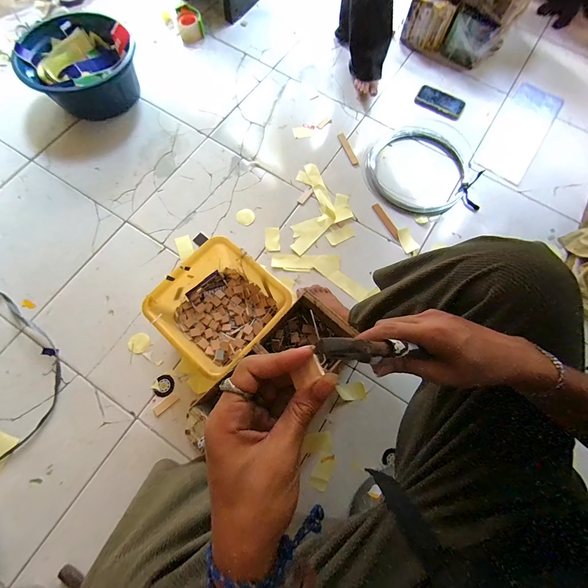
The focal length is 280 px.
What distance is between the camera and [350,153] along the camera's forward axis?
0.926 meters

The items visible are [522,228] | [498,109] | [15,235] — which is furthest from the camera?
[498,109]

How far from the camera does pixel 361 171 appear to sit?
929mm

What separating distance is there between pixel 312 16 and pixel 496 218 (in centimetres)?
100.9

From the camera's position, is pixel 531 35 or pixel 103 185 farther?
pixel 531 35

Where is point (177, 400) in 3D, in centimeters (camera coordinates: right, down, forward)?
(-29.4, 26.9, 70.5)

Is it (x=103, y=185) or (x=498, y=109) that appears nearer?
(x=103, y=185)

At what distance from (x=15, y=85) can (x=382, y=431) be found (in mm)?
1650

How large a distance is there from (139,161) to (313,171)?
1.828 feet

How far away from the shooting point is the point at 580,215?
0.908 meters

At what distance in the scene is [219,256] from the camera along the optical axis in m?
0.766

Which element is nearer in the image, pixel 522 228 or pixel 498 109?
pixel 522 228

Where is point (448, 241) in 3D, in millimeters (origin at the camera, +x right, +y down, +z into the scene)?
(489, -166, 885)

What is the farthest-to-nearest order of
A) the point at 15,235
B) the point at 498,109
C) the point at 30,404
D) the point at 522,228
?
the point at 498,109, the point at 522,228, the point at 15,235, the point at 30,404

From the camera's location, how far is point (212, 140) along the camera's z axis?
930 mm

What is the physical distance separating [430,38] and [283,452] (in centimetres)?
139.5

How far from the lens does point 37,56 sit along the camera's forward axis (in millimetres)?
848

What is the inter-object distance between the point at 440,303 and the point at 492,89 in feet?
3.703

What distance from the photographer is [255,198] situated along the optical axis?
88.1 centimetres

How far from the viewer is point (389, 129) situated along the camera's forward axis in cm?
97.2

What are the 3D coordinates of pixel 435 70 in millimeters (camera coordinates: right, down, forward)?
(526, -829, 1038)

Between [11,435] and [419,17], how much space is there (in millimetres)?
1709

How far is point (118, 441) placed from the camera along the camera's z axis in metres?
0.670
